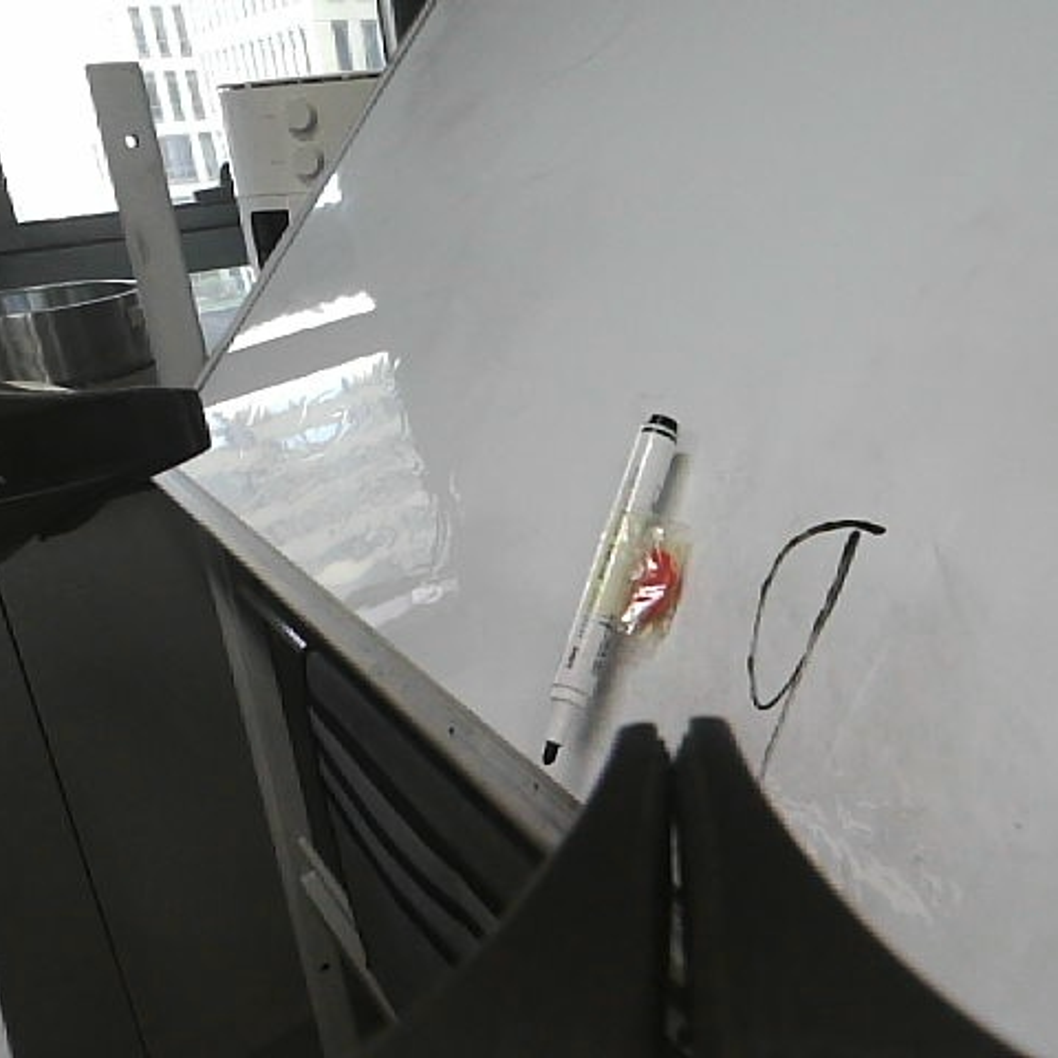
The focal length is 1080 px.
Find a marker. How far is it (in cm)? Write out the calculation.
Position in the image: (607, 585)
Endpoints: (552, 761), (663, 415)
Size in the image = √((663 − 552)² + (761 − 415)²) = 363 px
Real size ≈ 13.6 cm
Distance from the camera = focal length × real size ÷ size in the image = 1080 × 13.6 ÷ 363 = 40.5 cm
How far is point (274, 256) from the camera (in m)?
0.859
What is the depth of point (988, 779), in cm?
28.7
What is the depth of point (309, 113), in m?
1.071
